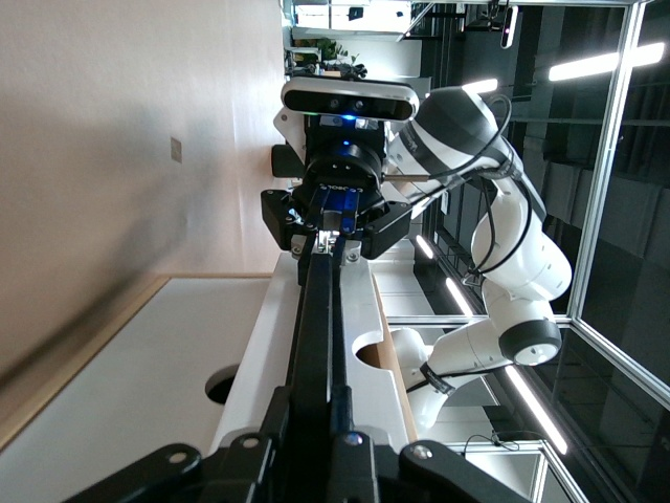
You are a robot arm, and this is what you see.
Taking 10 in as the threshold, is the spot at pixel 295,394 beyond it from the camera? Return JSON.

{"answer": false}

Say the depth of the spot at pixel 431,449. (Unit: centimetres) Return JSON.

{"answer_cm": 11.0}

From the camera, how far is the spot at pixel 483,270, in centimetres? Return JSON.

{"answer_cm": 67.8}

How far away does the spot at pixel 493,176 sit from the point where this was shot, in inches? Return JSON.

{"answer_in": 21.8}

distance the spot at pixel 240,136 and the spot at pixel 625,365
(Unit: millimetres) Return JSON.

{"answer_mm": 1382}

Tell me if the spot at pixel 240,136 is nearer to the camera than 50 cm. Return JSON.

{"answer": false}

